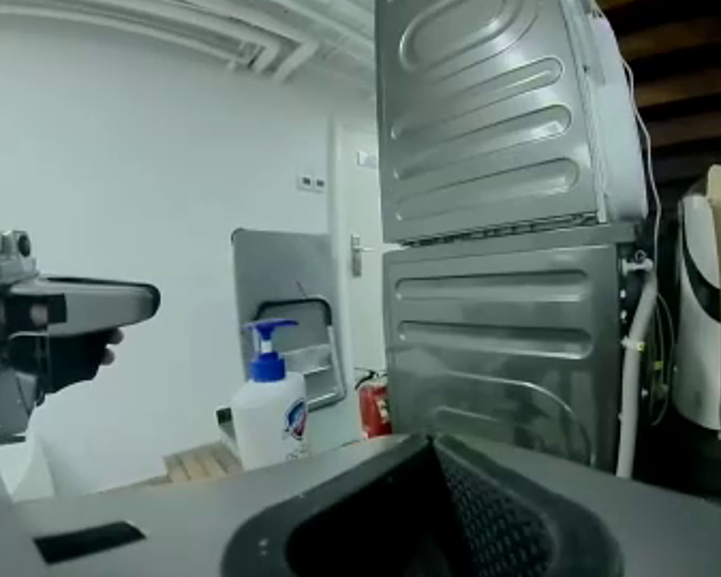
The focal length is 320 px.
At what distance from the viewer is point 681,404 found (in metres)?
0.722

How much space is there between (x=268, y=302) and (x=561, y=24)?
1.765 meters

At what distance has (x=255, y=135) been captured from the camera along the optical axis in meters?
1.996

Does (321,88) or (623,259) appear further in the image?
(321,88)

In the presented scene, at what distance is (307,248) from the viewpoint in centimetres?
203.9

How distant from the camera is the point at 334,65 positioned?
7.367 feet

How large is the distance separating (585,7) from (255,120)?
1.994m

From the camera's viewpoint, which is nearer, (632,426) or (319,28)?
(632,426)

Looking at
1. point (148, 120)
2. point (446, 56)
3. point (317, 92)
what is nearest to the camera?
point (446, 56)

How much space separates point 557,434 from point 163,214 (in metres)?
1.957

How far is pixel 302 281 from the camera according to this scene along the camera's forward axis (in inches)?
78.47

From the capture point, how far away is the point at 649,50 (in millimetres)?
863

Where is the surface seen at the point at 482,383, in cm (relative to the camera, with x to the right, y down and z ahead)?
(22.4, 18.2, 56.5)

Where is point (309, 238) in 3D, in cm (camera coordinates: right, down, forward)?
(-32.7, -31.4, 205.2)

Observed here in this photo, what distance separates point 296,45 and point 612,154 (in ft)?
6.881

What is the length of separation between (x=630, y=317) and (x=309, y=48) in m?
2.183

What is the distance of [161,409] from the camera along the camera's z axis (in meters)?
1.629

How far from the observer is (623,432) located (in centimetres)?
37.7

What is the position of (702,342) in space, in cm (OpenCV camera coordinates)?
(104.8, 18.7, 65.7)

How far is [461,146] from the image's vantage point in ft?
1.840

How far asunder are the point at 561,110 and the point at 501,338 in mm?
406

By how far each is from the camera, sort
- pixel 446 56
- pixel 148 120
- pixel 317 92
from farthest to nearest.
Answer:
pixel 317 92
pixel 148 120
pixel 446 56

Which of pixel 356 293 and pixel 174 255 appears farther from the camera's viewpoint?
pixel 356 293
